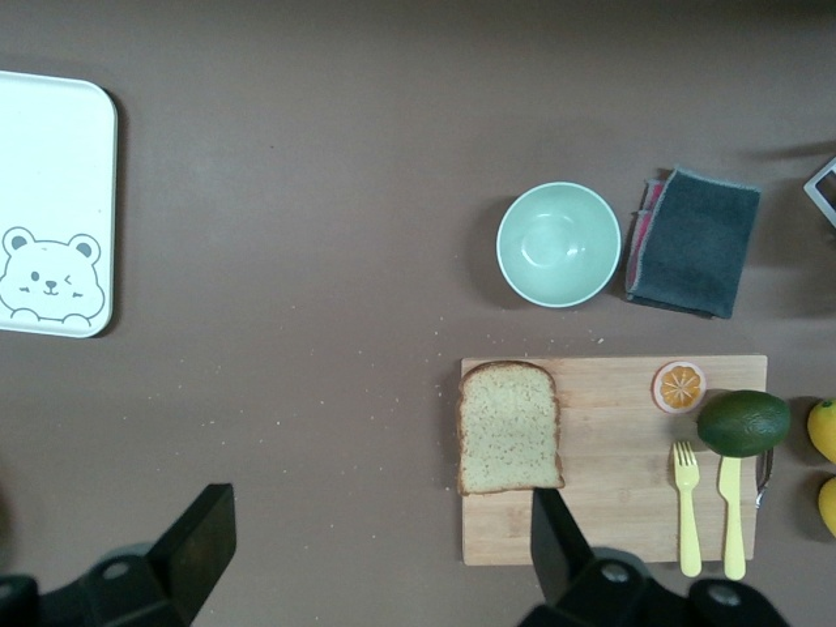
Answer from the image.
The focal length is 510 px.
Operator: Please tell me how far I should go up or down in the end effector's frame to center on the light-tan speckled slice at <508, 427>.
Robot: Down: 3.9 inches.
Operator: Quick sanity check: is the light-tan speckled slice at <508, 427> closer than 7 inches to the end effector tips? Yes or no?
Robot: No.
